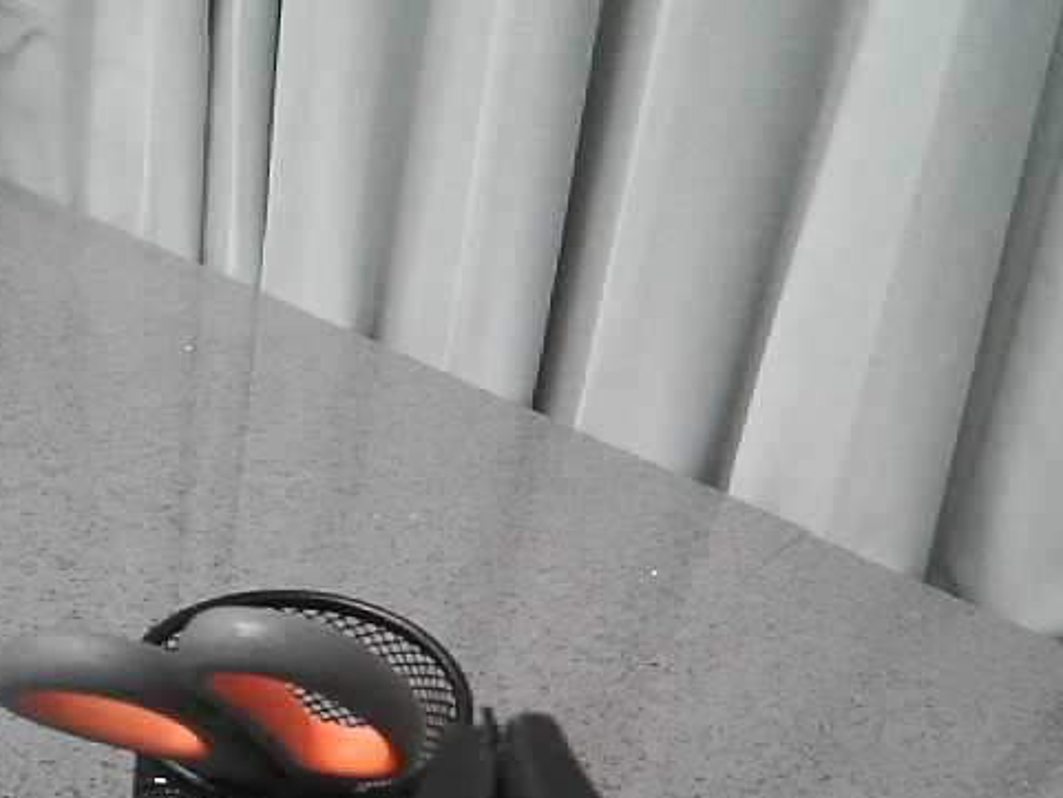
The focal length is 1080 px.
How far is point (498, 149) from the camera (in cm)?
72.3
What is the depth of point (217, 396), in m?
0.675
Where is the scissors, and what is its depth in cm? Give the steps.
Pixel: (215, 706)
Opposite edges: (14, 638), (421, 740)
Size in pixels = sqrt((421 - 14)**2 + (740 - 638)**2) = 420 px
Actual size ~ 7.6 cm
Distance from the camera = focal length * actual size / size in pixels = 1080 * 7.6 / 420 = 19.5 cm
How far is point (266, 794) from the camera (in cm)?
24.3
